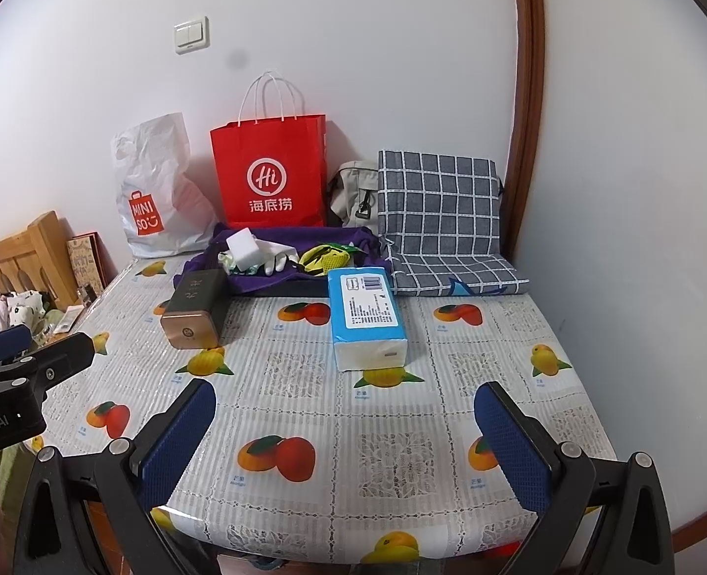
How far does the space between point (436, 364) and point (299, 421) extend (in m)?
0.195

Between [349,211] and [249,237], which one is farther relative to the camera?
[349,211]

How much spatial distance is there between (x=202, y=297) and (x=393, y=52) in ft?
2.154

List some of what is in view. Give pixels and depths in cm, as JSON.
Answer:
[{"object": "white sponge block", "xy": [245, 244], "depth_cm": 52.9}, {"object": "white glove", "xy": [278, 263], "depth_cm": 56.9}, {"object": "red paper bag", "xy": [273, 176], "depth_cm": 59.9}, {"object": "purple cloth", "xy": [260, 280], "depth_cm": 48.7}, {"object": "blue tissue pack", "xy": [368, 315], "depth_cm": 38.3}, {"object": "gold-ended dark box", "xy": [196, 312], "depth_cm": 37.6}]

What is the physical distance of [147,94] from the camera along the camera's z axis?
0.538m

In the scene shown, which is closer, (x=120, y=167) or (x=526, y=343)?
(x=526, y=343)

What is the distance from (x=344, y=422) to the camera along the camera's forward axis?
1.044 feet

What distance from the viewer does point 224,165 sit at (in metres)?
0.580

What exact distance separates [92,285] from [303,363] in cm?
92.3

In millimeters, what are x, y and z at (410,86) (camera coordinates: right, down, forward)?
(137, -474, 598)

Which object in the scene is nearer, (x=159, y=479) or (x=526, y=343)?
(x=159, y=479)

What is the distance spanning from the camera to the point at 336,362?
37.0 centimetres

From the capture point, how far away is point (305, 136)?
1.831 ft

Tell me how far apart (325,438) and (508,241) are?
728 mm

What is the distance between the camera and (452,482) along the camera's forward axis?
254 millimetres

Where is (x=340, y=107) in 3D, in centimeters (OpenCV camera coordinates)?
(-2.8, -42.1, 62.6)

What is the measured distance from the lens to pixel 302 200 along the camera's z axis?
635 millimetres

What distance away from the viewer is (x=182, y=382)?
34.7cm
